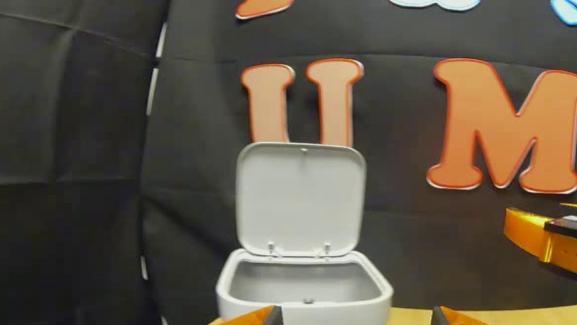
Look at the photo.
Prompt: Which one is less deep in the scene, pixel (448, 54) or pixel (150, 182)?
Response: pixel (448, 54)

Prompt: Give the depth of pixel (244, 257) relative to the camera.
Response: around 0.505 m

Prompt: What is the depth value of pixel (103, 216)?
Response: around 0.746 m

Prompt: What's the distance from my viewpoint to pixel (250, 111)?
Response: around 0.853 m

